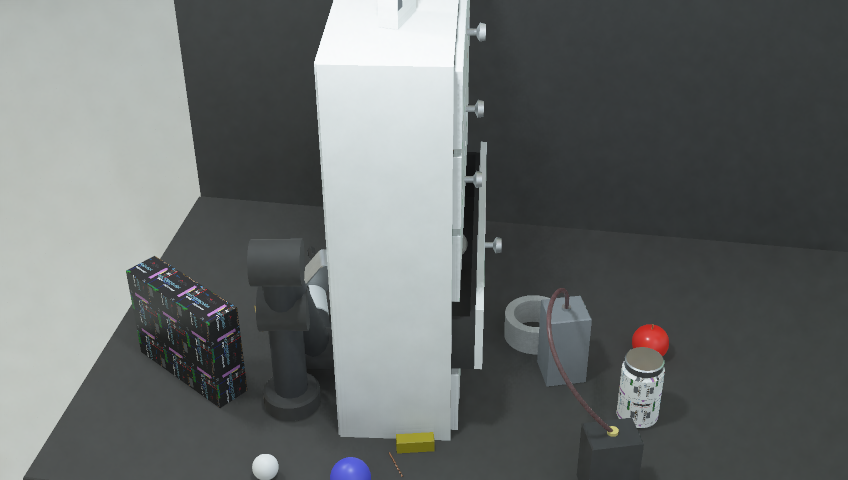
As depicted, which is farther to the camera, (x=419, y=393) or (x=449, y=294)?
(x=419, y=393)

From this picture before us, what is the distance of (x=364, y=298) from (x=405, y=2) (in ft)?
1.395

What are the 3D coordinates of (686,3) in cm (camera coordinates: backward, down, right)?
(-202.7, -42.3, 47.0)

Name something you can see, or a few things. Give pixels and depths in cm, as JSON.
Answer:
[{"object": "block", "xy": [415, 442], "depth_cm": 175.8}, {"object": "jar", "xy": [641, 386], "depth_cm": 175.6}]

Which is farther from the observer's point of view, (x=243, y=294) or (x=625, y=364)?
(x=243, y=294)

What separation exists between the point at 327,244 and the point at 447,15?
1.181 feet

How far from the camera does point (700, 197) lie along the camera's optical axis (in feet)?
7.356

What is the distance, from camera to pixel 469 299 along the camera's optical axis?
6.123 feet

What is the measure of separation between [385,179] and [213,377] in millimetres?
512

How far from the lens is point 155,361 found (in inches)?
76.84

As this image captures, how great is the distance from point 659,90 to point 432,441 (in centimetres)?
82.1

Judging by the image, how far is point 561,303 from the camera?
6.104 ft

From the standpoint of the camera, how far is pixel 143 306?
74.41 inches

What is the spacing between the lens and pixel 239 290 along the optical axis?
212.4 centimetres

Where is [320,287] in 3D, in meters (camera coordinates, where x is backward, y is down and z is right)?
(-1.984, 0.083, -0.181)

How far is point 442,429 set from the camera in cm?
178.0

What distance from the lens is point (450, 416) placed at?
1.763m

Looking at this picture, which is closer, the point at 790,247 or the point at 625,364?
the point at 625,364
